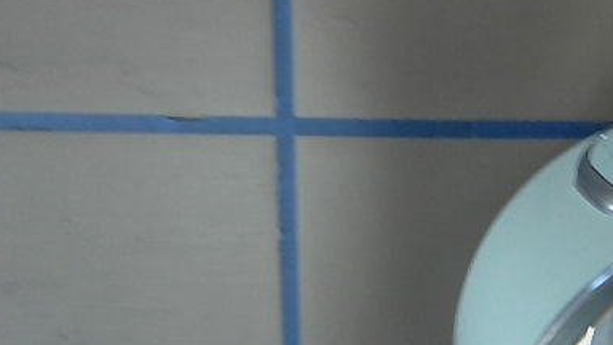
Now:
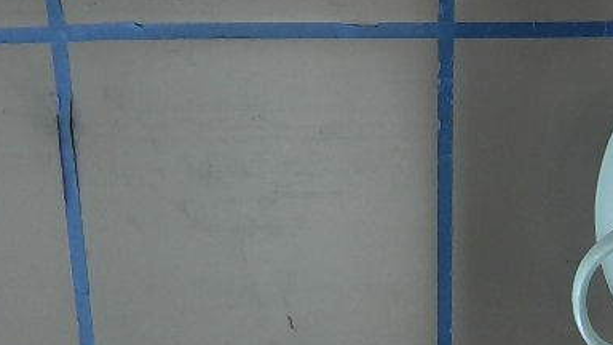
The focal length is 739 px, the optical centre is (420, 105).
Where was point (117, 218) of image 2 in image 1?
out of view
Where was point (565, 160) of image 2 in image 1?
[430, 276]
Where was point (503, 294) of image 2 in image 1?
out of view
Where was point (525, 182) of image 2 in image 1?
[384, 301]
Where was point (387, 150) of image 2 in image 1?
[219, 262]
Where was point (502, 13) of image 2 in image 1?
[351, 108]
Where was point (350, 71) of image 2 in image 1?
[172, 171]
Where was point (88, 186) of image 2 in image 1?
out of view
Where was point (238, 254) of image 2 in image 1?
out of view
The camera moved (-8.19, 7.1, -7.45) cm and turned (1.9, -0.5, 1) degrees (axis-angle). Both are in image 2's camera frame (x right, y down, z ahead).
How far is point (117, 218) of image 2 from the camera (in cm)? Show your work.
Match in image 1: out of view, so can't triangulate
Estimated depth ≈ 48.1 cm
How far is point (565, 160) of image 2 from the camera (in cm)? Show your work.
Match in image 1: (430, 276)
Lens distortion: small
Without the rotation = (430, 276) rotated by (-1.9, 0.5, -1) degrees = (440, 302)
Disparity in y = 302 - 160 = 142 px
Pixels from centre = 302 - 105 = 197 px
Depth = (focal length · move down - pixels from centre · move ahead) / disparity = (739 · 7.1 - 197 · (-7.45)) / 142 = (5246.9 - (-1467.65)) / 142 = 6714.55 / 142 = 47.3 cm
